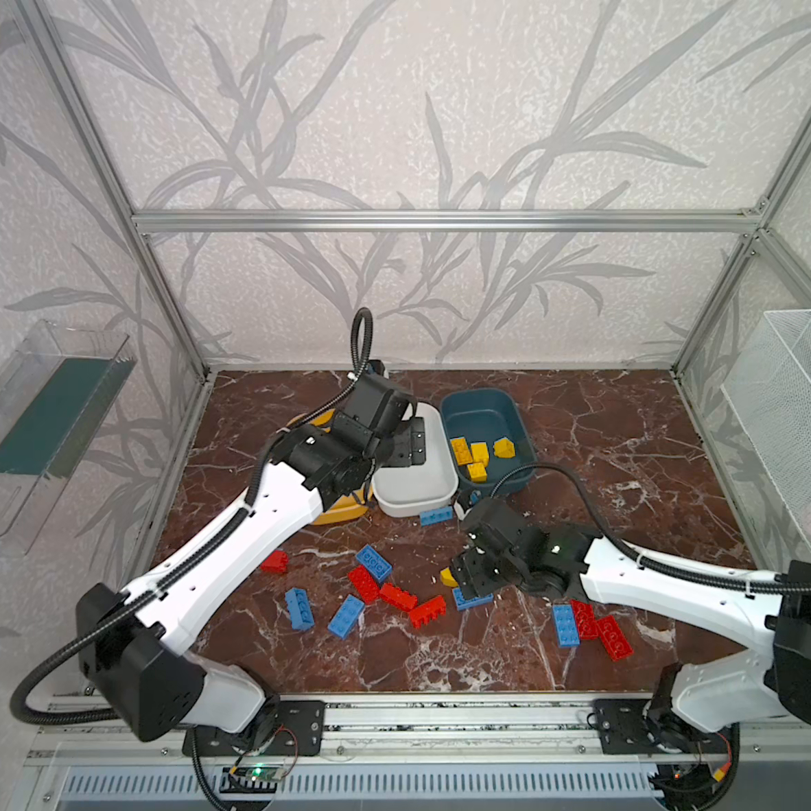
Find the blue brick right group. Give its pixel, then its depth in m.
(565, 622), 0.839 m
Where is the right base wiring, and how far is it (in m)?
(698, 784), 0.717 m
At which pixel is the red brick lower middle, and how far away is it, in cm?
(427, 613), 83.9 cm
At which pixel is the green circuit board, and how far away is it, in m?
(261, 778), 0.711 m
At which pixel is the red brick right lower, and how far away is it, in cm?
(616, 643), 81.3 cm
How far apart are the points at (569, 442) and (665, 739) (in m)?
0.566
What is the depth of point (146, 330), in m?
1.053
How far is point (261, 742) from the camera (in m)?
0.676
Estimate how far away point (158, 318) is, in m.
1.095
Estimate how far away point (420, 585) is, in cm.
89.6
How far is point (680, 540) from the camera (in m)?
0.953
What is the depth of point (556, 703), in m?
0.783
